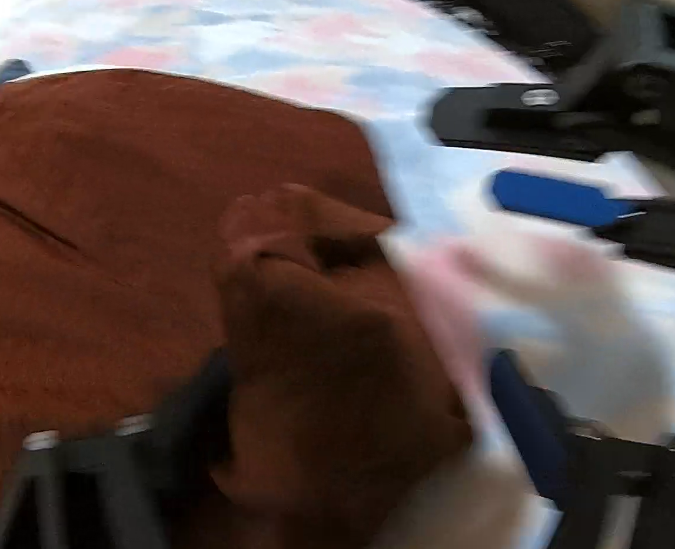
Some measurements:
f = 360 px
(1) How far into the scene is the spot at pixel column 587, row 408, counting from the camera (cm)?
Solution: 15.1cm
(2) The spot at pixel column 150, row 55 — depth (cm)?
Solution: 28.6cm
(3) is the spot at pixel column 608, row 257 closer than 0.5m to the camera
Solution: Yes
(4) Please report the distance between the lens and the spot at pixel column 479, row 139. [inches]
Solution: 3.7in
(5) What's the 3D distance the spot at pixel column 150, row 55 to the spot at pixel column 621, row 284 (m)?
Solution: 0.470m
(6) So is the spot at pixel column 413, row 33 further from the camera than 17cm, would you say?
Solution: Yes
